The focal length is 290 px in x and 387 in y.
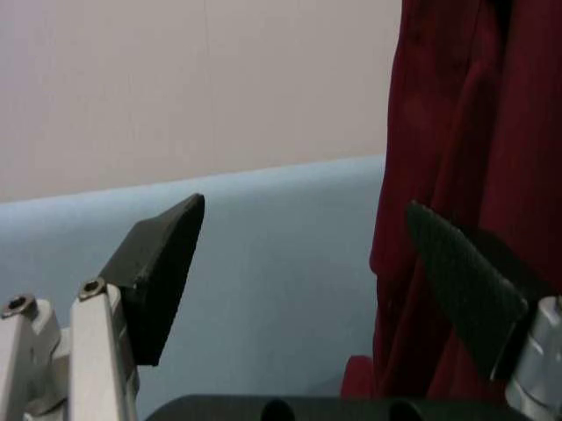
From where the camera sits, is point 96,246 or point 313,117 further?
point 313,117

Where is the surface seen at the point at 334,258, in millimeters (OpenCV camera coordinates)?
(127, 78, 648)

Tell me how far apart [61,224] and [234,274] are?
0.292m

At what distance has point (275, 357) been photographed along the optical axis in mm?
607

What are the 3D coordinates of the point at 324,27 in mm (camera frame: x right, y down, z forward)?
(125, -377, 767)

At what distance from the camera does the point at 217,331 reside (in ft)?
1.796

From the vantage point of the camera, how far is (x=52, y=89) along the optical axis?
0.524 m

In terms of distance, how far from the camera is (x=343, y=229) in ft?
2.152

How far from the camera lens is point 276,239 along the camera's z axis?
590mm

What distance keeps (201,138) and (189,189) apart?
5.47 inches

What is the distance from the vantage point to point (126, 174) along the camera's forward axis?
58.9 centimetres

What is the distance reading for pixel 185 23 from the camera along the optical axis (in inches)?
24.41

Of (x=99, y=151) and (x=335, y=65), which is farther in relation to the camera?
(x=335, y=65)

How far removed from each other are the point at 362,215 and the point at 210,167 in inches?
14.55

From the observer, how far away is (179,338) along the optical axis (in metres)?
0.519

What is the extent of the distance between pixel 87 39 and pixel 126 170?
0.197 m

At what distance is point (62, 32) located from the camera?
0.526m

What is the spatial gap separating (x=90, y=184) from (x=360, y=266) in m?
0.600

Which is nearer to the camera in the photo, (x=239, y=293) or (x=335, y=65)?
(x=239, y=293)

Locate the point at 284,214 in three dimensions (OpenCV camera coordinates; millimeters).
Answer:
(14, 3, 595)

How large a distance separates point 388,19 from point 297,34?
311 millimetres
